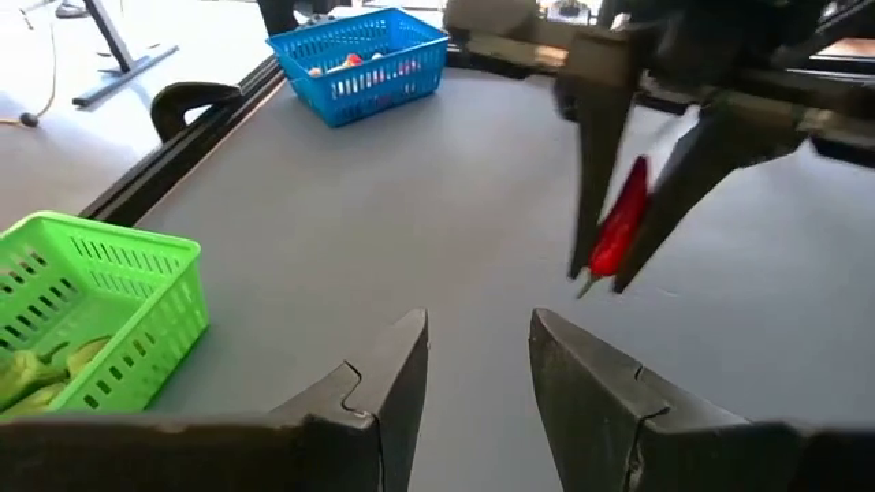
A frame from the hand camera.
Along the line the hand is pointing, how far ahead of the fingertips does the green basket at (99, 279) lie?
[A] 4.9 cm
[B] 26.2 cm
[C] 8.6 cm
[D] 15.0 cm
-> [D] 15.0 cm
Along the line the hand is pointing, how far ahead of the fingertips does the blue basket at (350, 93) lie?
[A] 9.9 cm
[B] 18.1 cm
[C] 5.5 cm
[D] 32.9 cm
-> [D] 32.9 cm
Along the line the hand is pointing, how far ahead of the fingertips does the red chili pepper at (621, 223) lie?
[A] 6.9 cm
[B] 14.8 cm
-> [A] 6.9 cm
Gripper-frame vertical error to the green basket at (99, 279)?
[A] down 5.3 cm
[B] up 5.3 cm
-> [A] down 5.3 cm
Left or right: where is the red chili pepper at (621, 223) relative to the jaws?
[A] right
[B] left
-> [A] right
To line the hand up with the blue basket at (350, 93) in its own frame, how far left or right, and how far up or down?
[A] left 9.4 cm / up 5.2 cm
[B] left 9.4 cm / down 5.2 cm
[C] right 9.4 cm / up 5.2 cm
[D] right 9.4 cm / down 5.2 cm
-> [A] left 9.4 cm / up 5.2 cm
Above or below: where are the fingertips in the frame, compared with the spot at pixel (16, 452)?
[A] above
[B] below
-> [A] above
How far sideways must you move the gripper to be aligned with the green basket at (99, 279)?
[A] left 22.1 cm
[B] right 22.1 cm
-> [A] left 22.1 cm
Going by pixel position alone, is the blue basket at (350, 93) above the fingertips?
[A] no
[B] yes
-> [B] yes
